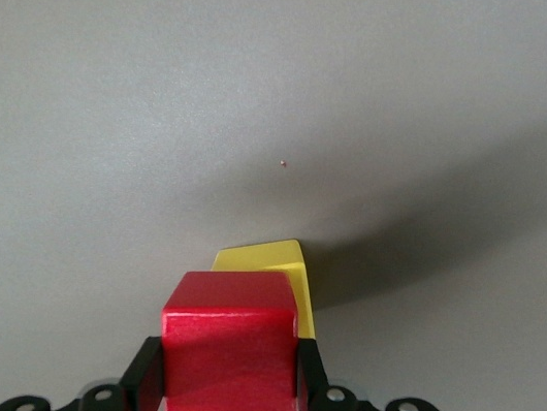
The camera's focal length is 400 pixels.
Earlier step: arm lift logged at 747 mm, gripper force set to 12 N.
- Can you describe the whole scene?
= The view is mostly a plain, pale grey surface with a tiny reddish speck near the middle. At the bottom, a glossy red block partly hides a yellow block, and black parts with round holes or fasteners show on both sides of the red one. A soft, dark shadow stretches from the blocks toward the right edge.
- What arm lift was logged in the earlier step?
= The arm lift was logged at 747 mm.
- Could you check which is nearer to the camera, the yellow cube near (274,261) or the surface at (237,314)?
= surface at (237,314)
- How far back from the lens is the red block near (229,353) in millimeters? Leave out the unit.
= 148
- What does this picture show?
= A red block and a yellow block sit close together at the bottom of the view, against a plain grey surface, with black gripper-like parts on either side.
